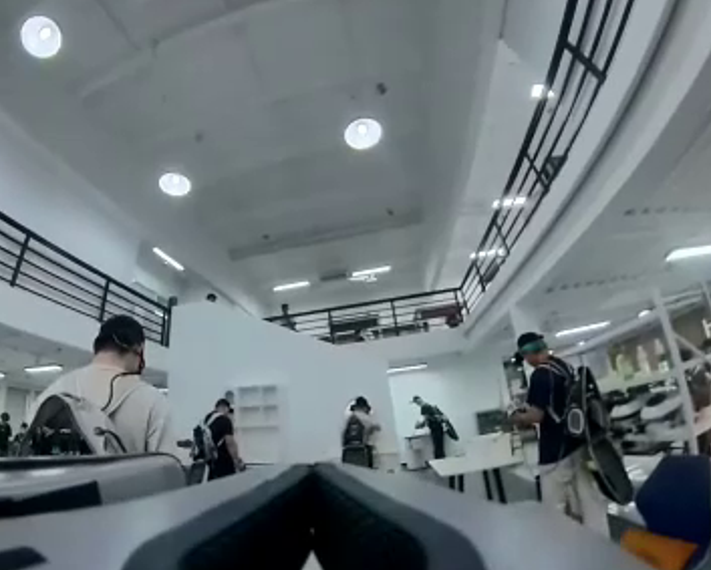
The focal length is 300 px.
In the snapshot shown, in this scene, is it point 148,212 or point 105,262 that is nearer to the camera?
point 105,262

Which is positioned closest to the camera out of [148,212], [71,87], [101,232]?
[71,87]

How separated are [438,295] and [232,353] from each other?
4.19 metres

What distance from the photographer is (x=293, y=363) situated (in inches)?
177.87

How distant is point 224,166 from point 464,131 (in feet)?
12.85

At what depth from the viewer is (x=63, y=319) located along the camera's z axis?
8.927 ft

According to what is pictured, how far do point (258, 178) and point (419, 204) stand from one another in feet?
11.01

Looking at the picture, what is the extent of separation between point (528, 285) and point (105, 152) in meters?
6.44

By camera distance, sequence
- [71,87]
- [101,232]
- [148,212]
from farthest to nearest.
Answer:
[148,212] > [101,232] > [71,87]

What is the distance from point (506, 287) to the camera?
12.704ft

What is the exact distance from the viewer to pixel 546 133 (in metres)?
2.74

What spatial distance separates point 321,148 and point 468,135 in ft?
7.69

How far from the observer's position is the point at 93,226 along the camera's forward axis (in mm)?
3865

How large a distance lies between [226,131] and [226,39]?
1426 millimetres

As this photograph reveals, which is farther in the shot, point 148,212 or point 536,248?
point 148,212

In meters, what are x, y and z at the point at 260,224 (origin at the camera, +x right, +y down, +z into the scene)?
(-1.988, -1.308, 6.213)

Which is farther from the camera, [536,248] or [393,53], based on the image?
[393,53]

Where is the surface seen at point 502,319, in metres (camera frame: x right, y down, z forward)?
(2.157, 0.474, 4.269)

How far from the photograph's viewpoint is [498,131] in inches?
160.72

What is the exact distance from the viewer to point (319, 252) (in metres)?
7.17

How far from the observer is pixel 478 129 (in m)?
4.07

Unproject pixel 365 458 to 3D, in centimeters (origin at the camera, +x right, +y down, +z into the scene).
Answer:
(16.2, 214.6, 343.7)

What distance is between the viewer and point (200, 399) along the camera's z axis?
4.29m
